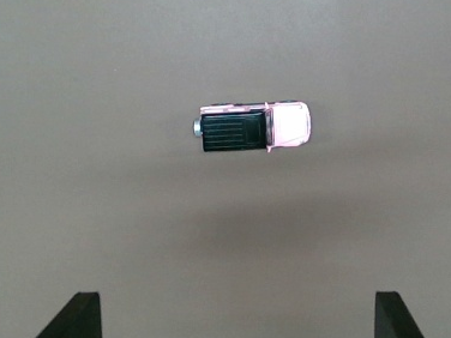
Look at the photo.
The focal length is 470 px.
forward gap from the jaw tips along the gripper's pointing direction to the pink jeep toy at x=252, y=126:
34.9cm.
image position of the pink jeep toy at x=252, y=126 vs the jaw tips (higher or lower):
Higher.
